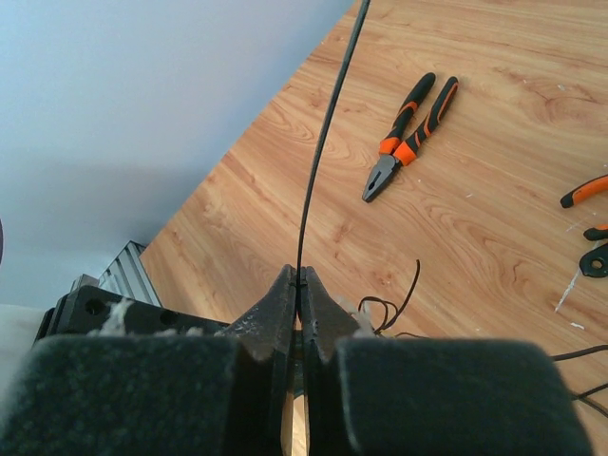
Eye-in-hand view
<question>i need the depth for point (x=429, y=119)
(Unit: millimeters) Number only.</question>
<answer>465</answer>
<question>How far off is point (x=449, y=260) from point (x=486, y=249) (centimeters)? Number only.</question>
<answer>3.9</answer>
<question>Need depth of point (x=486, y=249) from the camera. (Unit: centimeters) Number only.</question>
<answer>38.6</answer>
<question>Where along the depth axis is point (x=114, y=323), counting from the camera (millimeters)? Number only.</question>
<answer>161</answer>
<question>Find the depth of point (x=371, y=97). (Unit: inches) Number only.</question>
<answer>22.2</answer>
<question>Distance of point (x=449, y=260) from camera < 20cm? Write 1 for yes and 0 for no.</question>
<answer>0</answer>
